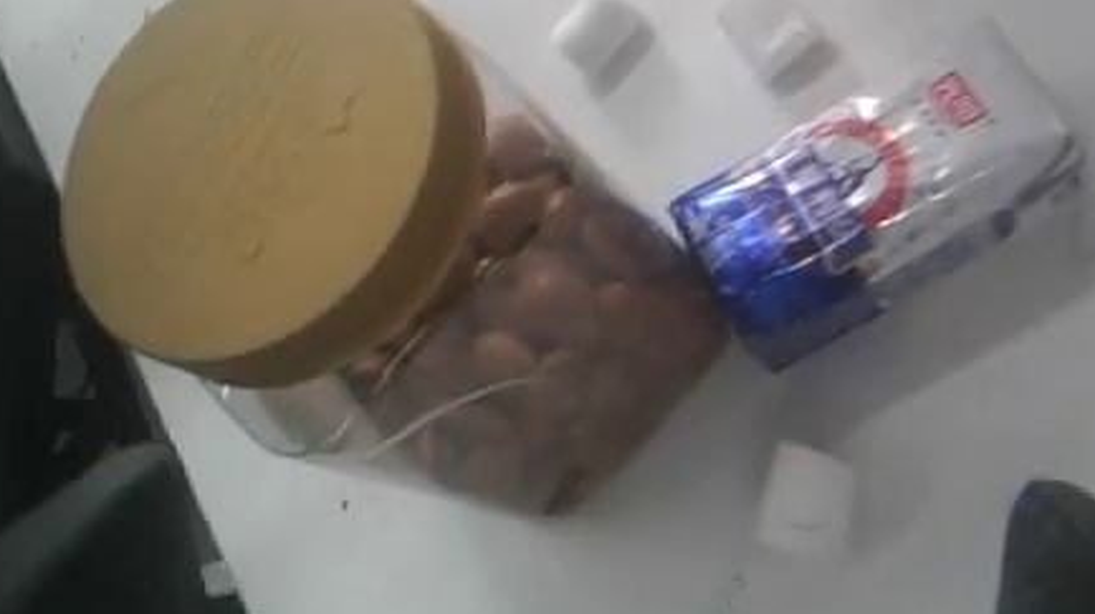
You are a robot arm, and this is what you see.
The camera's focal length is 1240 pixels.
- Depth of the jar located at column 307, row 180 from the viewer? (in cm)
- Approximately 24.5 centimetres
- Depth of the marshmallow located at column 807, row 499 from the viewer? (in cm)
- Approximately 33.0 centimetres
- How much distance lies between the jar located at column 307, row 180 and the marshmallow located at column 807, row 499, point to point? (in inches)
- Approximately 6.4 inches
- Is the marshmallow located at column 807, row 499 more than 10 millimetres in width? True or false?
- True
